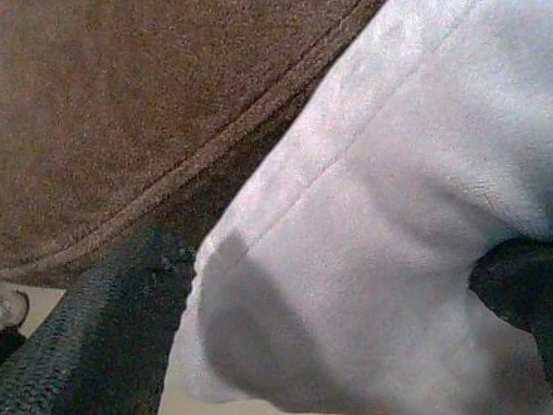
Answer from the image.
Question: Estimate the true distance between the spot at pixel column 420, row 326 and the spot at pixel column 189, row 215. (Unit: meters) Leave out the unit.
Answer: 0.090

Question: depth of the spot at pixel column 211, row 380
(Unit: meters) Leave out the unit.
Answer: 0.135

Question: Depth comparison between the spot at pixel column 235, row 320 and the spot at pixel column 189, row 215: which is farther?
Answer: spot at pixel column 189, row 215

